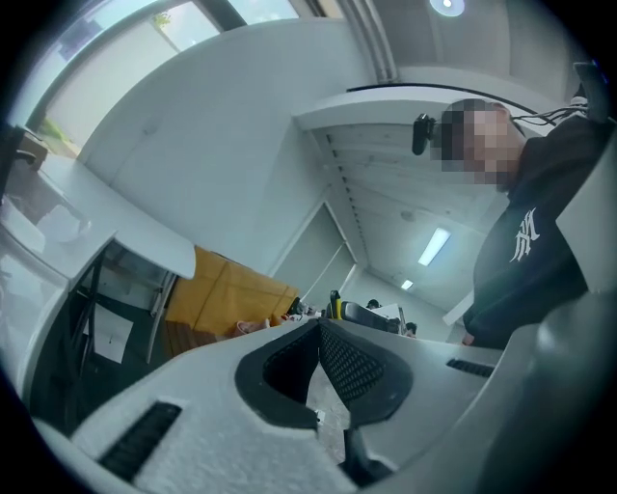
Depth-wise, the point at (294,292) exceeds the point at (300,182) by 0.82 m.
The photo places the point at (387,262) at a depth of 4.32 m.
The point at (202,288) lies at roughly 1.28 m from the camera.
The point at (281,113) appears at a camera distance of 1.24 m.
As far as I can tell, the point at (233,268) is 1.53 m from the camera.
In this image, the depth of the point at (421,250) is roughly 2.56 m.
